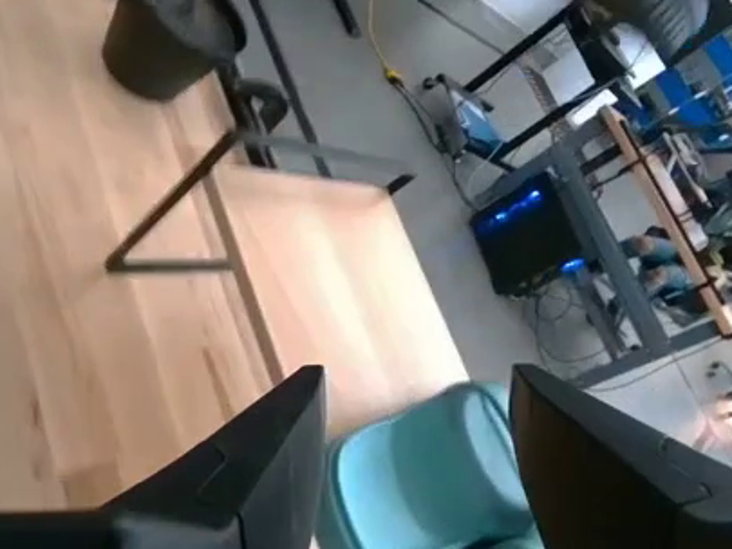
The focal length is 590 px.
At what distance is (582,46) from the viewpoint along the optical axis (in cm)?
302.2

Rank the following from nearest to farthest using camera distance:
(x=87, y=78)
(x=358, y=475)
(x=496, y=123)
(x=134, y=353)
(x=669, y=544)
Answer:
(x=669, y=544) → (x=358, y=475) → (x=134, y=353) → (x=87, y=78) → (x=496, y=123)

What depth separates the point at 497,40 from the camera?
16.984ft

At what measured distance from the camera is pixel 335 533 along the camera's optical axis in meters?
0.285

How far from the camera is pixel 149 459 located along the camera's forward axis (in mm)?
415

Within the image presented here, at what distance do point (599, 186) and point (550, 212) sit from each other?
16.56 inches

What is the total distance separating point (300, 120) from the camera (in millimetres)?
2454

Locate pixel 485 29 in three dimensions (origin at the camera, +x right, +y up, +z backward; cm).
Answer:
(102.4, 210.0, -507.8)

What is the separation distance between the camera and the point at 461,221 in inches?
123.86

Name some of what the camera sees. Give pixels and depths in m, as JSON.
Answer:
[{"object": "teal slides", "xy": [441, 486], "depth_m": 0.339}]

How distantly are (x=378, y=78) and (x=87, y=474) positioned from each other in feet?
10.197

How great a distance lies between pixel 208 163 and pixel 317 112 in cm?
233.0

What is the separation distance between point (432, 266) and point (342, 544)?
2.433 meters

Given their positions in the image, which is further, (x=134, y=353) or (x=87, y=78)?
(x=87, y=78)

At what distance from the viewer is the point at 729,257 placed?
2.956 m

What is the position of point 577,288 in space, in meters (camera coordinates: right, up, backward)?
(1.097, -0.071, -3.039)

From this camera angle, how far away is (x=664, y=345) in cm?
266.3

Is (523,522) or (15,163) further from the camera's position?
(15,163)
